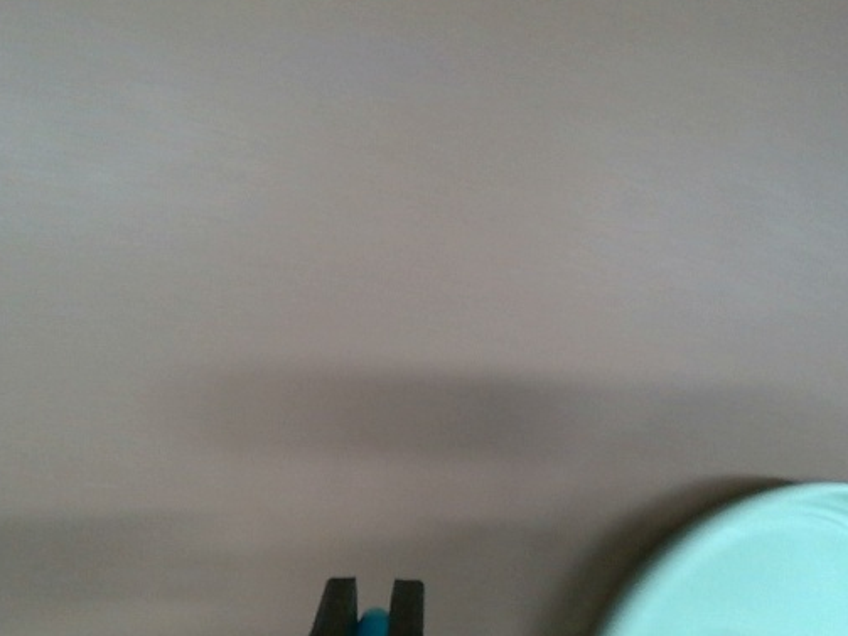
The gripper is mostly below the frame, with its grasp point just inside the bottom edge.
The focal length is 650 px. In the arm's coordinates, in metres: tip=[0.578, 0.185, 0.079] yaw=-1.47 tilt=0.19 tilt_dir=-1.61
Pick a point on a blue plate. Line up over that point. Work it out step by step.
Blue plate: pixel (826, 581)
Going straight down, the gripper lands at: (346, 508)
Error right in the picture ≈ 0.218 m
Error up in the picture ≈ -0.051 m
Picture right, in the arm's axes = (cos(yaw), sin(yaw)) = (cos(-1.47), sin(-1.47)) = (0.101, -0.995)
Picture up, in the arm's axes = (-sin(yaw), cos(yaw)) = (0.995, 0.101)
Move = error right * picture right + error up * picture up = 0.218 * (0.101, -0.995) + (-0.051) * (0.995, 0.101) = (-0.029, -0.222) m
Target = tip + move = (0.578, 0.185) + (-0.029, -0.222) = (0.549, -0.037) m
Length of the move = sqrt((-0.029)^2 + (-0.222)^2) = 0.224 m
Lined up to begin with (within 0.02 m)? 0.224 >= 0.02, so no
